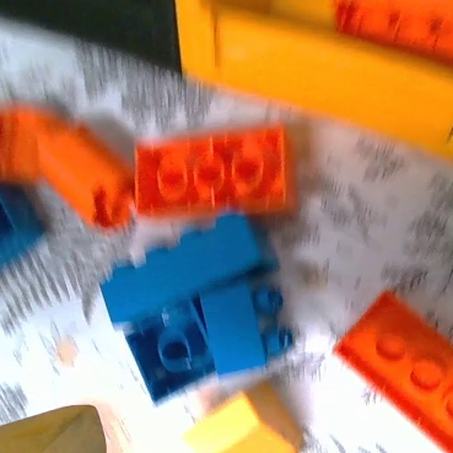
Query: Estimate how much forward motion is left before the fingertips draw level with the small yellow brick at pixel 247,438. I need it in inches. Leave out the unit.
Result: 2.1
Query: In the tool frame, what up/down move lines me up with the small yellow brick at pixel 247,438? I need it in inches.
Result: down: 2.4
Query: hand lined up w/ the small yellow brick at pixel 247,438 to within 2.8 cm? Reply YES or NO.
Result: NO
